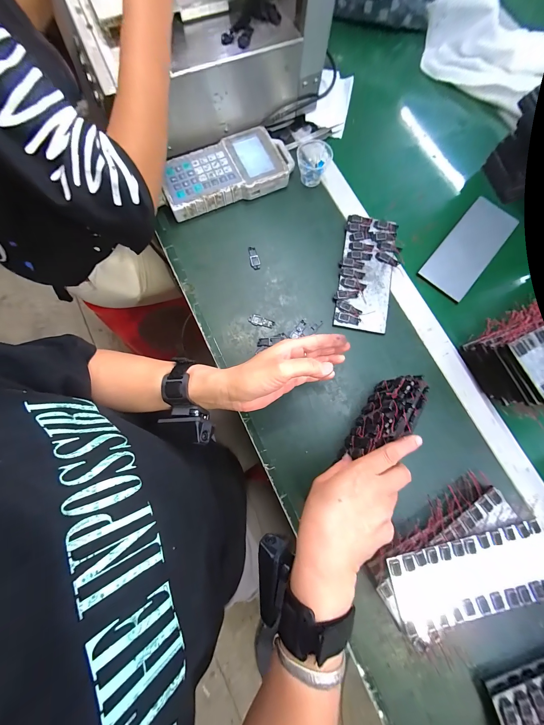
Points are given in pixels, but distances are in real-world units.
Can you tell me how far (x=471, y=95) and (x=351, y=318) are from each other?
0.53m

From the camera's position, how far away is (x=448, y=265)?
16.53 inches

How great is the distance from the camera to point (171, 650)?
0.594 feet

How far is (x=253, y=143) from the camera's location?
0.43 metres

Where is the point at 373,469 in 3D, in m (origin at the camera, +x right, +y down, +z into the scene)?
(0.104, 0.109, 0.261)

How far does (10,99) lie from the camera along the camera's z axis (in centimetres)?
25.0

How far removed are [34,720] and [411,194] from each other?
68.1cm

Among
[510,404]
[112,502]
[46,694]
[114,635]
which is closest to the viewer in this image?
[46,694]

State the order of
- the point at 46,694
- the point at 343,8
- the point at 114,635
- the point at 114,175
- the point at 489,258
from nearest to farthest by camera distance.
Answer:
the point at 46,694, the point at 114,635, the point at 114,175, the point at 489,258, the point at 343,8

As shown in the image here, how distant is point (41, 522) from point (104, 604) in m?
0.07

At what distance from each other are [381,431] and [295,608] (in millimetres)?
183

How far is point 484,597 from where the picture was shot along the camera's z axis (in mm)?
312

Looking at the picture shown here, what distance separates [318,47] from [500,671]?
2.860 ft

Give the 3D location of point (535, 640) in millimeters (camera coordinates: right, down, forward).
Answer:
(338, 356, 328)

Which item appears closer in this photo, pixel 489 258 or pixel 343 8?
pixel 489 258

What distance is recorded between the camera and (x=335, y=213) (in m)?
0.44

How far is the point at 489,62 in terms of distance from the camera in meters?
0.47

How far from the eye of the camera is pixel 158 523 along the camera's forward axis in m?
0.22

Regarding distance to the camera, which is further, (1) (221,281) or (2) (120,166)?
(1) (221,281)

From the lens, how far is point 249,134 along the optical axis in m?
0.43

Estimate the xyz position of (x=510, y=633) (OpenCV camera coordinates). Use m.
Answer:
(0.322, 0.365, 0.345)

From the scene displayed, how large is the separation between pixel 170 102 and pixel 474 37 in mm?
571

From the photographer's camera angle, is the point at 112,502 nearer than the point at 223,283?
Yes
